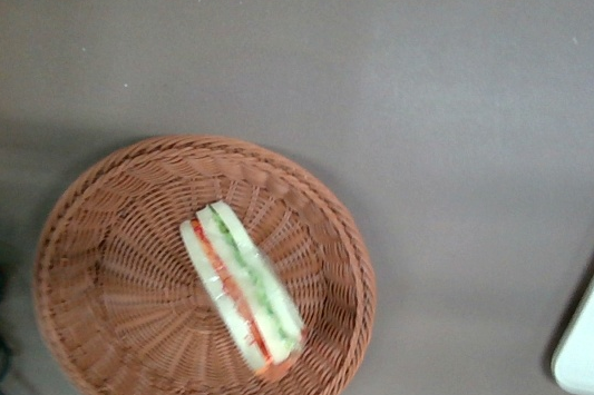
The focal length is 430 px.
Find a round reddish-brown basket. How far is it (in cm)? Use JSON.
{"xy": [122, 318], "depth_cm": 42.3}
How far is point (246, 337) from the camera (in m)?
0.307
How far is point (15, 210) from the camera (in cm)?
40.0
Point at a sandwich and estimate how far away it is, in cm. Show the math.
Pixel: (242, 287)
Edges: (215, 307), (274, 275)
Apparent size = √((274 − 215)² + (307 − 275)²) = 67 px
Real size ≈ 5.1 cm
Distance = focal length × real size / apparent size = 430 × 5.1 / 67 = 32.7 cm
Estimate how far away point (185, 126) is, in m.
0.374
